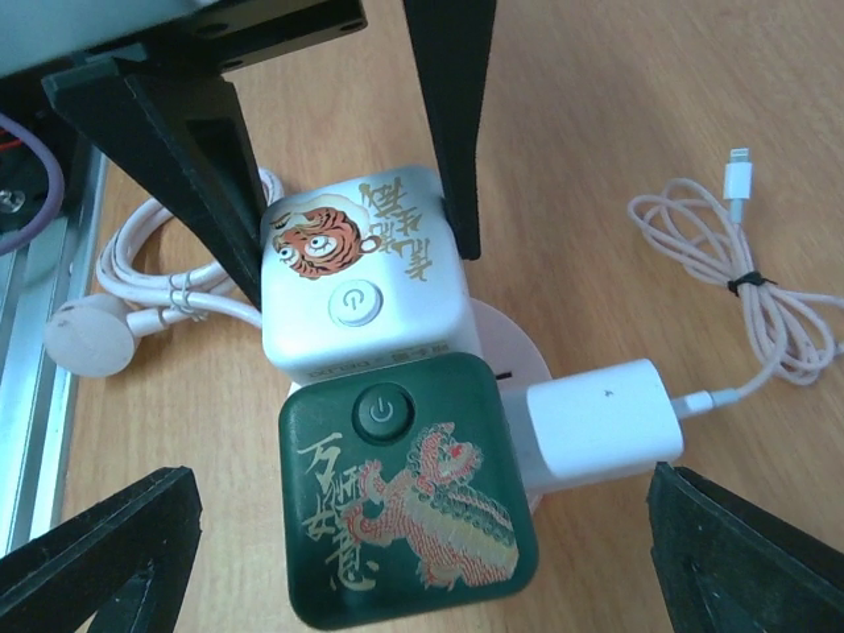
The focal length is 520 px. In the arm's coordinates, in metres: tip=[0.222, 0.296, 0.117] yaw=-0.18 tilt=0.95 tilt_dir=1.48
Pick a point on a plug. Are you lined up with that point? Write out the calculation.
Plug: at (604, 422)
Spot straight below the gripper: (434, 511)
Error right in the image ≈ 0.043 m
Error up in the image ≈ 0.022 m
Image right, in the arm's axes = (cos(yaw), sin(yaw)) = (cos(-0.18), sin(-0.18)) = (0.984, -0.179)
Image up, in the arm's axes = (-sin(yaw), cos(yaw)) = (0.179, 0.984)
Move = error right × image right + error up × image up = 0.043 × (0.984, -0.179) + 0.022 × (0.179, 0.984) = (0.046, 0.014) m
New position = tip + move = (0.222, 0.296) + (0.046, 0.014) = (0.268, 0.310) m
Distance to move = √(0.046² + 0.014²) = 0.048 m
Lined up (within 0.02 m)? 0.048 ≥ 0.02, so no
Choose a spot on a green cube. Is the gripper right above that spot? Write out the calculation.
Green cube: at (402, 508)
Spot straight below the gripper: (434, 511)
Error right in the image ≈ -0.006 m
Error up in the image ≈ 0.001 m
Image right, in the arm's axes = (cos(yaw), sin(yaw)) = (cos(-0.18), sin(-0.18)) = (0.984, -0.179)
Image up, in the arm's axes = (-sin(yaw), cos(yaw)) = (0.179, 0.984)
Move = error right × image right + error up × image up = -0.006 × (0.984, -0.179) + 0.001 × (0.179, 0.984) = (-0.006, 0.002) m
New position = tip + move = (0.222, 0.296) + (-0.006, 0.002) = (0.216, 0.298) m
Distance to move = √((-0.006)² + 0.002²) = 0.006 m
Lined up (within 0.02 m)? 0.006 < 0.02, so yes
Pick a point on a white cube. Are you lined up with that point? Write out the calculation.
White cube: at (363, 284)
Spot straight below the gripper: (434, 511)
Error right in the image ≈ -0.017 m
Error up in the image ≈ 0.056 m
Image right, in the arm's axes = (cos(yaw), sin(yaw)) = (cos(-0.18), sin(-0.18)) = (0.984, -0.179)
Image up, in the arm's axes = (-sin(yaw), cos(yaw)) = (0.179, 0.984)
Move = error right × image right + error up × image up = -0.017 × (0.984, -0.179) + 0.056 × (0.179, 0.984) = (-0.007, 0.058) m
New position = tip + move = (0.222, 0.296) + (-0.007, 0.058) = (0.215, 0.354) m
Distance to move = √((-0.007)² + 0.058²) = 0.058 m
Lined up (within 0.02 m)? 0.058 ≥ 0.02, so no
